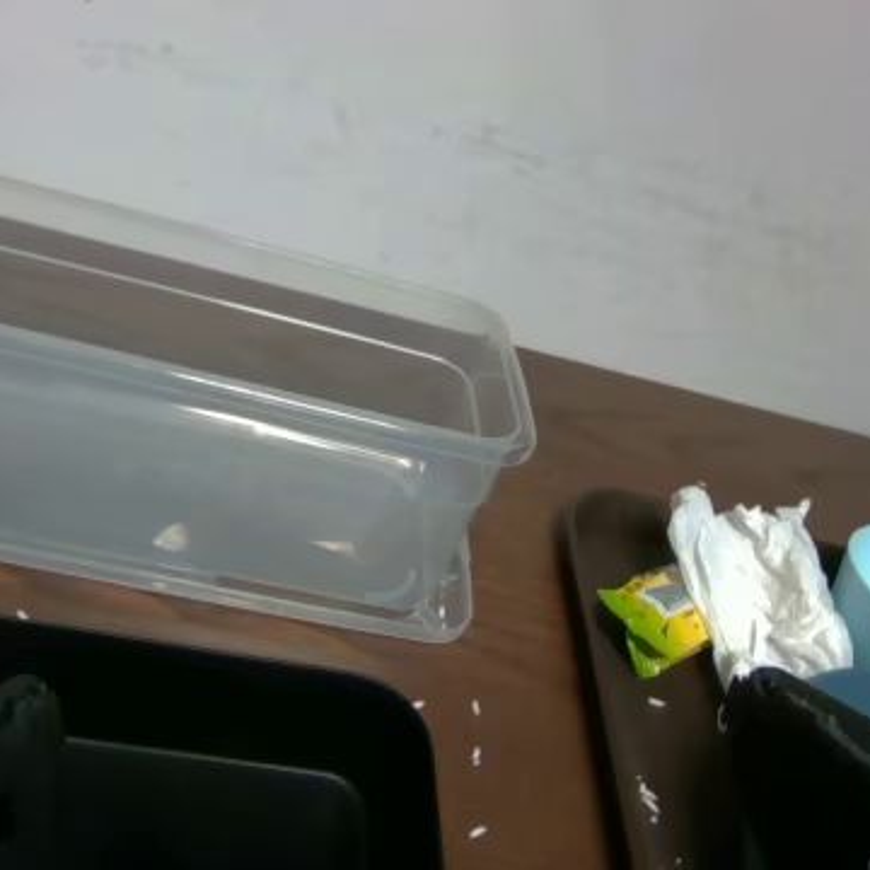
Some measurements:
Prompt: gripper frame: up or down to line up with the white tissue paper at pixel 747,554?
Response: down

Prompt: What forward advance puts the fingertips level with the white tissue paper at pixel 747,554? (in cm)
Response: 23.5 centimeters

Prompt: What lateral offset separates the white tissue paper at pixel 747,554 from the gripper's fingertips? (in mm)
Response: 168 millimeters to the right

